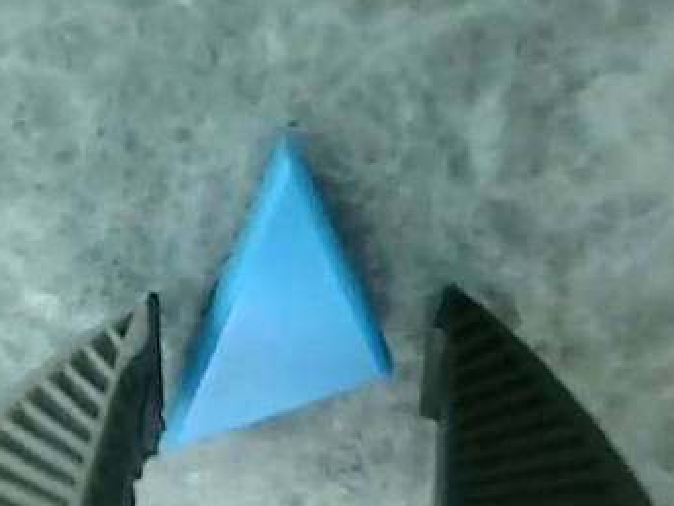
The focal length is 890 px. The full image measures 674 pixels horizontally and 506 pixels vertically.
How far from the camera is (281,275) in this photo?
10.6 centimetres

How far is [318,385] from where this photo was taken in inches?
4.53

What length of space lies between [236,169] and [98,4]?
25 millimetres

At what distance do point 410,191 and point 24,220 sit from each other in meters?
0.047

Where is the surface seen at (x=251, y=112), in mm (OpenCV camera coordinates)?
(-10, -16, 102)

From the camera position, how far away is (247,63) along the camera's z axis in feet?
0.323

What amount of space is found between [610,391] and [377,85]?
2.36 inches

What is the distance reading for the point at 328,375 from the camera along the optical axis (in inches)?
4.50

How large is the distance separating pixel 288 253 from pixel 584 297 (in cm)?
4.2

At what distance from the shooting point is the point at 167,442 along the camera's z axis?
0.396 feet

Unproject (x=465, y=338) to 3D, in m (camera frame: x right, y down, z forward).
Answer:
(0.015, 0.010, 0.112)

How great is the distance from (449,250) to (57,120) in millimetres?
51

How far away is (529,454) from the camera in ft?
0.317

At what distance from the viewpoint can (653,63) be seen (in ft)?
0.344

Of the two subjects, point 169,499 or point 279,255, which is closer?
point 279,255

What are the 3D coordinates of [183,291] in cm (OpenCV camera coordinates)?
(-2.0, 0.5, 11.4)

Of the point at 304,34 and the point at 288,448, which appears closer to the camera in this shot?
the point at 304,34

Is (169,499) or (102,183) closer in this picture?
(102,183)

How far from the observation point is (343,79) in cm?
10.1

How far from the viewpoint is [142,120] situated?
0.330 ft

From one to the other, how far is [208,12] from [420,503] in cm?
8.4
